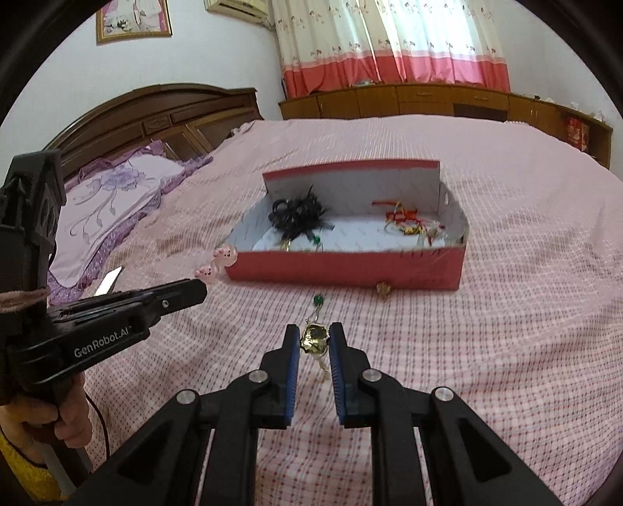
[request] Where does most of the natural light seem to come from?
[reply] The curtained window at the back
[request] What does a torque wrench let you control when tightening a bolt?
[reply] The amount of turning force applied
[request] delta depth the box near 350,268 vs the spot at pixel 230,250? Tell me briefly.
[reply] Something like 4.3 centimetres.
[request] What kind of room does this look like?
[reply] It looks like a bedroom, with a large bed filling most of the view.
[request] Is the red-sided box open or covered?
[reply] The box is open, with its contents showing.
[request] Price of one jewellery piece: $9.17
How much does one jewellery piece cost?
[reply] One jewellery piece costs $9.17.
